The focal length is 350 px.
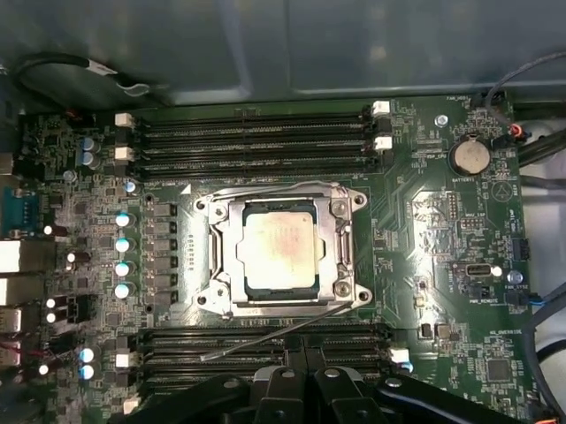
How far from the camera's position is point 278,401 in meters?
0.093

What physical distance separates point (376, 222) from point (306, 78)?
0.298ft

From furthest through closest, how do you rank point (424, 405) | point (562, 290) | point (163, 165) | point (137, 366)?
point (163, 165) > point (137, 366) > point (562, 290) > point (424, 405)

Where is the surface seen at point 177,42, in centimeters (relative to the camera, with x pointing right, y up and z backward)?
(-4.7, 7.9, -16.0)

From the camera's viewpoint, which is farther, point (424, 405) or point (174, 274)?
point (174, 274)

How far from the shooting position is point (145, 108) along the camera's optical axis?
0.218 m

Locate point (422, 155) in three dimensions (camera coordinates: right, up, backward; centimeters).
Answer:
(8.4, 3.6, -20.9)

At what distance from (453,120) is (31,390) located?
29.8cm

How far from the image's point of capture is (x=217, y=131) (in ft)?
0.701

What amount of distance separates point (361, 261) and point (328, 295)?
0.028m

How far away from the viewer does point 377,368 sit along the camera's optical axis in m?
0.194

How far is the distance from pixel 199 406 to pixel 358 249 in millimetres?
134

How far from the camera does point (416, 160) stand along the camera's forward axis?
0.685ft

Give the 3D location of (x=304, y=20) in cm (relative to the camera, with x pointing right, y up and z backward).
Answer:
(1.0, 8.1, -14.4)

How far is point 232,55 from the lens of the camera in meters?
0.169

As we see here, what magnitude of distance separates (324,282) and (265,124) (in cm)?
9.9

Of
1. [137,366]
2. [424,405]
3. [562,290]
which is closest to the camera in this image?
[424,405]

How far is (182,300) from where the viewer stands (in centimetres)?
20.6

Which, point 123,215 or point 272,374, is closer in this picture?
point 272,374

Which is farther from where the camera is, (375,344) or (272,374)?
(375,344)

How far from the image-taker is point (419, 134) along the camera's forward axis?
0.689ft

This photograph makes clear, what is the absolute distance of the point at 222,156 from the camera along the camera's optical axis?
0.692ft

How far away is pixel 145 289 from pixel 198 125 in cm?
10.3
